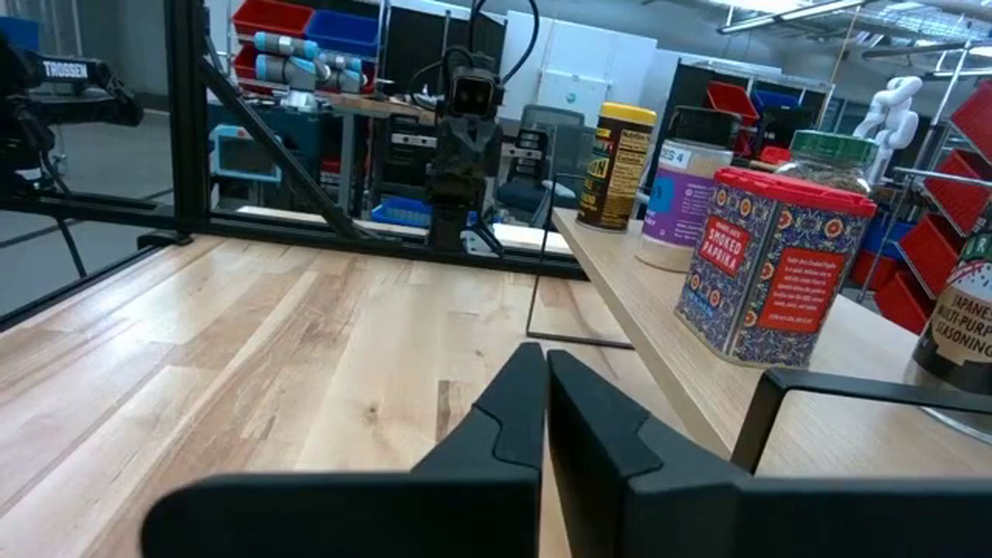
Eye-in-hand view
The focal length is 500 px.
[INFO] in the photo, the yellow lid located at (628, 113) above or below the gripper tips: Above.
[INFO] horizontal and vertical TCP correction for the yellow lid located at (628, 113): Right: 0.098 meters; up: 0.042 meters.
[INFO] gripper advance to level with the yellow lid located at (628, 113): 0.346 meters.
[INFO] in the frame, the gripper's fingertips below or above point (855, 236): Below.
